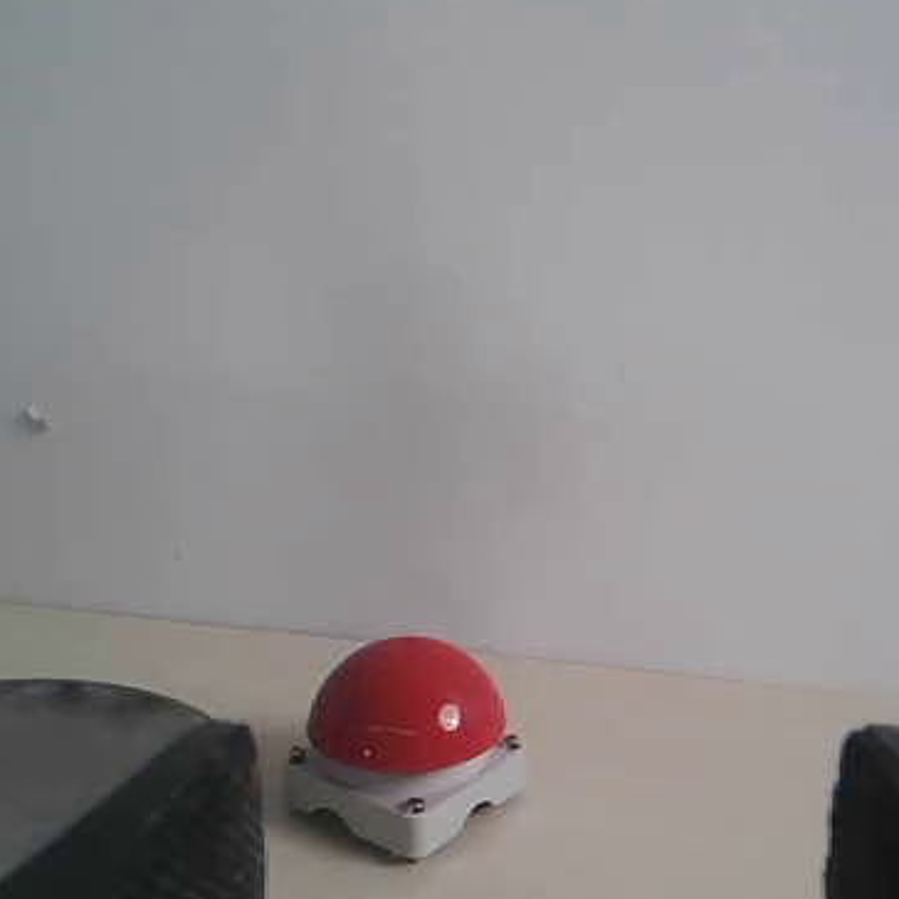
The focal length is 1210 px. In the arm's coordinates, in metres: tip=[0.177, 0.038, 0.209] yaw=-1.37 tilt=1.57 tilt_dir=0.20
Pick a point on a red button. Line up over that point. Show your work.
Red button: at (406, 702)
Spot straight below the gripper: below the image
Gap right in the image ≈ -0.055 m
Gap up in the image ≈ 0.357 m
Image right, in the arm's axes = (cos(yaw), sin(yaw)) = (cos(-1.37), sin(-1.37)) = (0.199, -0.980)
Image up, in the arm's axes = (-sin(yaw), cos(yaw)) = (0.980, 0.199)
Move = gap right × image right + gap up × image up = -0.055 × (0.199, -0.980) + 0.357 × (0.980, 0.199) = (0.339, 0.125) m
Target = tip + move = (0.177, 0.038) + (0.339, 0.125) = (0.516, 0.163) m
Distance to move = √(0.339² + 0.125²) = 0.361 m
Lined up to begin with (within 0.02 m)? 0.361 ≥ 0.02, so no
